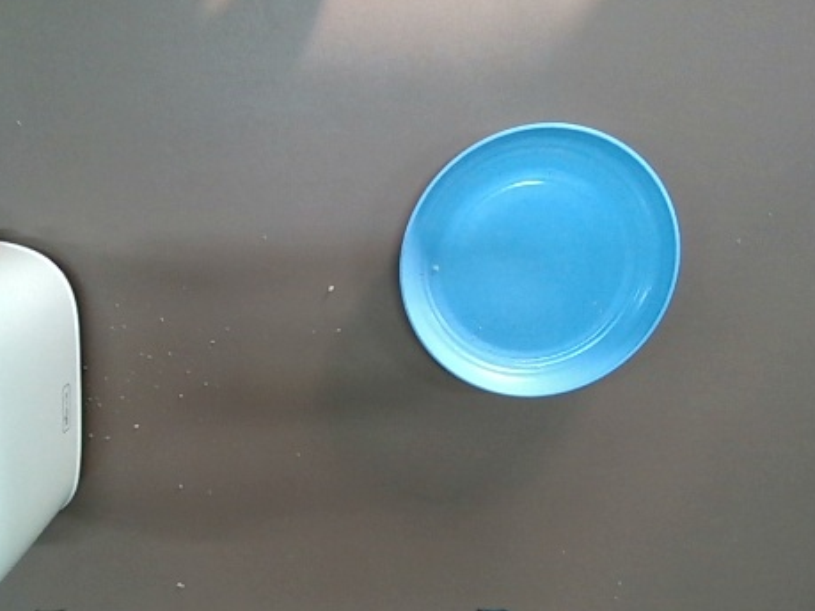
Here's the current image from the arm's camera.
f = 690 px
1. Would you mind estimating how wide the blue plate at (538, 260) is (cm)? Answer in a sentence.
The span of the blue plate at (538, 260) from edge to edge is 19.9cm.
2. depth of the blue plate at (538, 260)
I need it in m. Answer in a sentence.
The distance from the camera to the blue plate at (538, 260) is 0.511m.
